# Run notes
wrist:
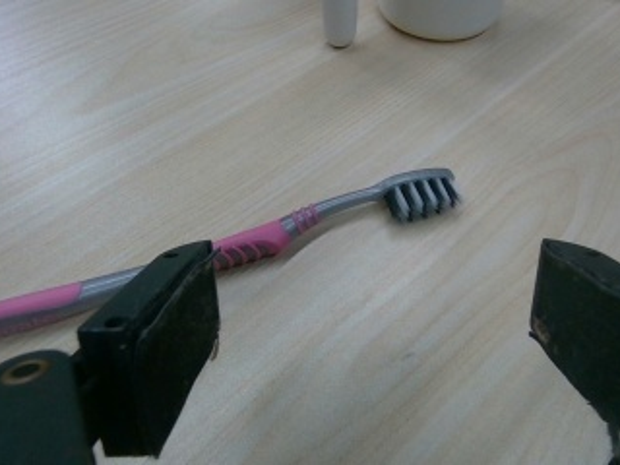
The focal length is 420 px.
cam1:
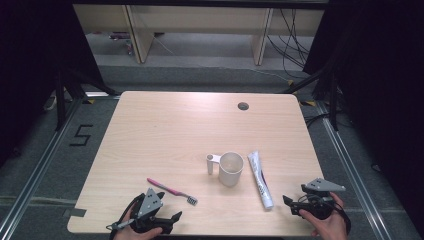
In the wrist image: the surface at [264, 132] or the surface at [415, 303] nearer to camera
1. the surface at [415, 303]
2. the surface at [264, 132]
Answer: 1.
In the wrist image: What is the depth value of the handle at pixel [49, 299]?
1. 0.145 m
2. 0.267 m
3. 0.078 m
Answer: 1.
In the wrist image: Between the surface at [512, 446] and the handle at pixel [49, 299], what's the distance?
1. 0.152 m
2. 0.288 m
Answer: 1.
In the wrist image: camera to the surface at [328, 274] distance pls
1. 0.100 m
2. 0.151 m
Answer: 2.
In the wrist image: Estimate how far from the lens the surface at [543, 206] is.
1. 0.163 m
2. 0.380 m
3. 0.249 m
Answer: 1.
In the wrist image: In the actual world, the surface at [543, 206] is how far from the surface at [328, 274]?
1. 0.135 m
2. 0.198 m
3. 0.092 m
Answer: 3.
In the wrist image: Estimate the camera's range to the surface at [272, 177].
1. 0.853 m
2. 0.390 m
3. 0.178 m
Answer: 3.
